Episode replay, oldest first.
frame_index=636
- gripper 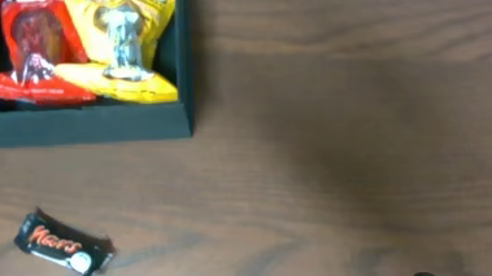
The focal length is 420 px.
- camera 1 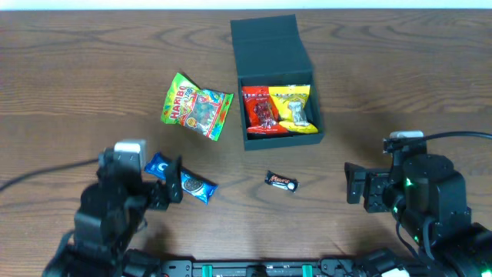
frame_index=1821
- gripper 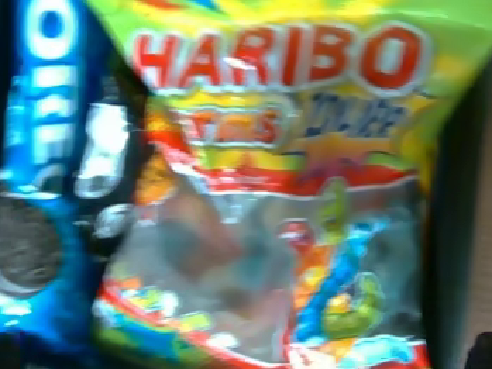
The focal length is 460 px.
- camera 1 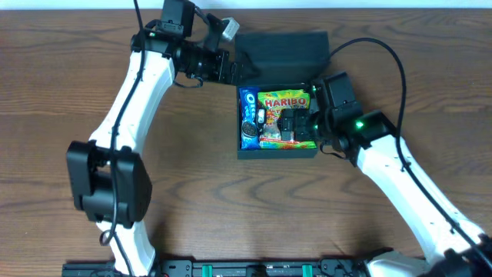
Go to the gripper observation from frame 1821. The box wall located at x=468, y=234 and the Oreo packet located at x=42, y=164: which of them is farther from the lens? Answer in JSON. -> {"estimate": "box wall"}
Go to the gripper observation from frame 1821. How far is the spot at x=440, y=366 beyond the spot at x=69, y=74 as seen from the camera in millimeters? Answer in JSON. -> {"estimate_mm": 28}
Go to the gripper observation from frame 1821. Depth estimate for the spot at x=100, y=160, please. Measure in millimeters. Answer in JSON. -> {"estimate_mm": 183}
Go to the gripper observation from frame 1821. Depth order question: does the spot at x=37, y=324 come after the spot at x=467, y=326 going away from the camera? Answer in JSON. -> {"estimate": false}
